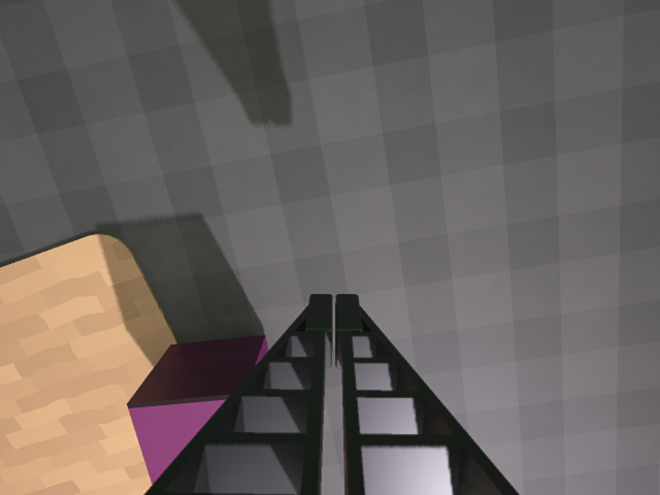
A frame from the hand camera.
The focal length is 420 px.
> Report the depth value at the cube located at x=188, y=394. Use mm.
158 millimetres
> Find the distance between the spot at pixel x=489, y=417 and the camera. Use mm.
208 millimetres
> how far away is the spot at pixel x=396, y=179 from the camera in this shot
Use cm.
17.5 centimetres
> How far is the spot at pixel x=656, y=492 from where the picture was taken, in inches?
8.6 inches
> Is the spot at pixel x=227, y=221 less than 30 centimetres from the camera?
yes
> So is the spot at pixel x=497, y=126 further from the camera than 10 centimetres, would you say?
yes
